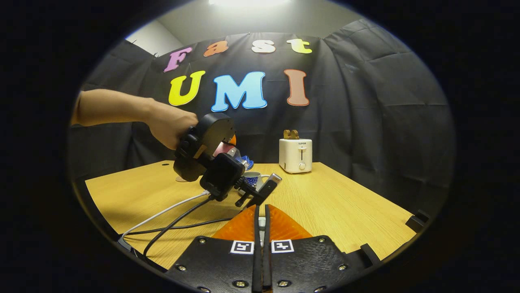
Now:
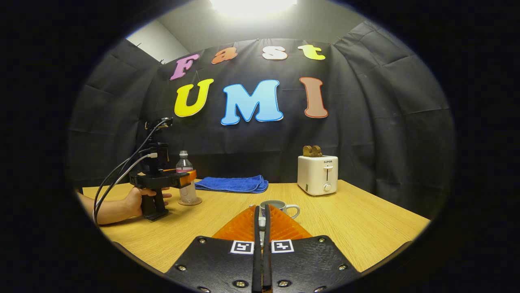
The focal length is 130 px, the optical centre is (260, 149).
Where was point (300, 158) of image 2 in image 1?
[280, 140]
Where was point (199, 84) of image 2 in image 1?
[191, 75]
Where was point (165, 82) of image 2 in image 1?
[159, 74]
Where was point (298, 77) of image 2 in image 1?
[283, 69]
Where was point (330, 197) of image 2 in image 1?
[305, 175]
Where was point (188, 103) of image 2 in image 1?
[182, 93]
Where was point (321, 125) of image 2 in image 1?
[303, 112]
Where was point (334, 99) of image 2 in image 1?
[316, 90]
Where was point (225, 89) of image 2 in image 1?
[215, 80]
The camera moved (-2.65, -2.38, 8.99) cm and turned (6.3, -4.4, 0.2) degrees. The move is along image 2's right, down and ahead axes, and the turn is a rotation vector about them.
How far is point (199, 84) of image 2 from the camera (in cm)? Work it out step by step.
Same point in image 1: (191, 75)
Lens distortion: too large to triangulate
Depth by eye ≈ 71.9 cm
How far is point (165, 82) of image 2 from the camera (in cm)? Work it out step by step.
Same point in image 1: (159, 74)
Lens distortion: too large to triangulate
Depth by eye ≈ 72.2 cm
